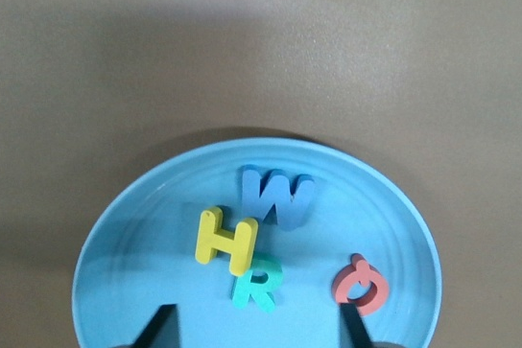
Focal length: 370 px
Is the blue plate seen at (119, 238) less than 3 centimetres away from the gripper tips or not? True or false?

false

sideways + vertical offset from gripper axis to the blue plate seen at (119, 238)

left by 7.2 centimetres, up by 2.7 centimetres

